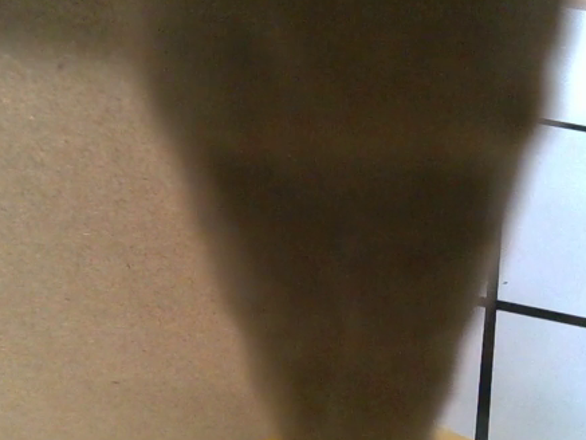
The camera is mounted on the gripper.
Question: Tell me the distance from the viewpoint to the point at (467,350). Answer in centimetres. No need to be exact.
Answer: 17

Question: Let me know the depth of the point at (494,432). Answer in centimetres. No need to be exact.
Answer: 15

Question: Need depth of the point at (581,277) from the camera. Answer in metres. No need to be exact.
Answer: 0.18

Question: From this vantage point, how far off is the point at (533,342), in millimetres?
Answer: 170

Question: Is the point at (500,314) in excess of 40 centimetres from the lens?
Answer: no

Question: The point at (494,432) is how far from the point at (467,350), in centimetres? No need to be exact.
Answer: 3

